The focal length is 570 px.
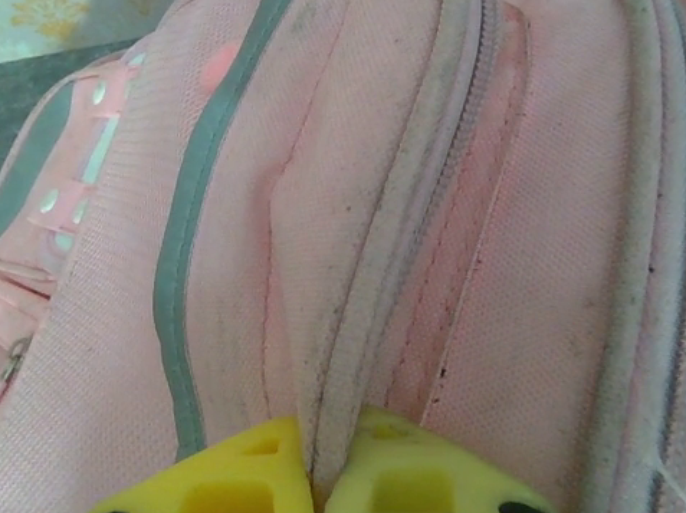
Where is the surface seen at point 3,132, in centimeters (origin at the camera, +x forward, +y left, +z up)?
(41.8, 26.1, 9.5)

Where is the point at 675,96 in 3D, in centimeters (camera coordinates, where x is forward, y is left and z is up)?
(10.1, -5.9, 2.9)

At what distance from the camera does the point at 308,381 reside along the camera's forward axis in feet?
0.268

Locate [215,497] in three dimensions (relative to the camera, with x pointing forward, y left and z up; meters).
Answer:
(0.072, 0.016, -0.030)

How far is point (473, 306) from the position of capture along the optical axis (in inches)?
3.93

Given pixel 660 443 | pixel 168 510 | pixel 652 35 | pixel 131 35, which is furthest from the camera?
pixel 131 35

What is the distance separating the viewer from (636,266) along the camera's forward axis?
92mm

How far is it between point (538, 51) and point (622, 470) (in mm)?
81

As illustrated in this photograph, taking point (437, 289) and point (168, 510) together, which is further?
point (437, 289)

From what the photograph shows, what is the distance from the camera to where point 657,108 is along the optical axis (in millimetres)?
100

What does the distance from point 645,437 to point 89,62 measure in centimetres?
46.7

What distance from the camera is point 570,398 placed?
0.091 metres

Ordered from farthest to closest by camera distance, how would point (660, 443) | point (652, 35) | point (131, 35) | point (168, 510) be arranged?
point (131, 35) → point (652, 35) → point (660, 443) → point (168, 510)

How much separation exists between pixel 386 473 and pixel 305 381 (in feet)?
0.056

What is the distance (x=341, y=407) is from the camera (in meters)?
0.079

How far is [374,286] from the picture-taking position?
0.272 ft

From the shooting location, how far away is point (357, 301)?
3.23 inches

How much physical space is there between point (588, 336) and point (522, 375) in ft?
0.040

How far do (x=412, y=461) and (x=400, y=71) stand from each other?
6.5cm

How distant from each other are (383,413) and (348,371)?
0.014 metres

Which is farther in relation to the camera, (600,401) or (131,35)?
(131,35)

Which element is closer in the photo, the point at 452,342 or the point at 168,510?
the point at 168,510

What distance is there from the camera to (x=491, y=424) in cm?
9.3
